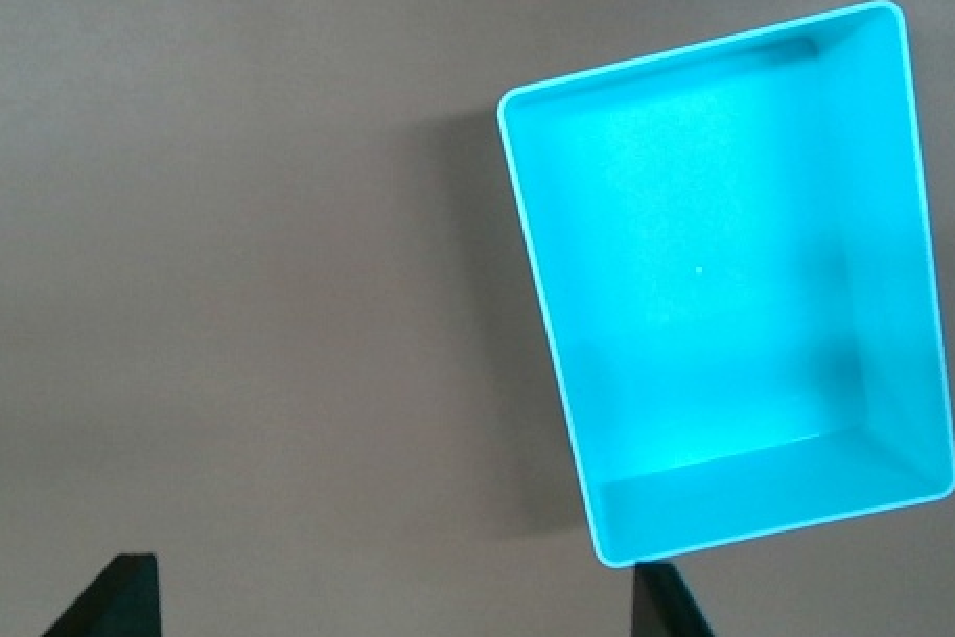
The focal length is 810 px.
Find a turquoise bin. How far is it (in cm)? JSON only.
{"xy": [724, 191], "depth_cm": 58.0}
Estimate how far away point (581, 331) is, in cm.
60.2
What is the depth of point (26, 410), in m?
0.626
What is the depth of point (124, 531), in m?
0.647
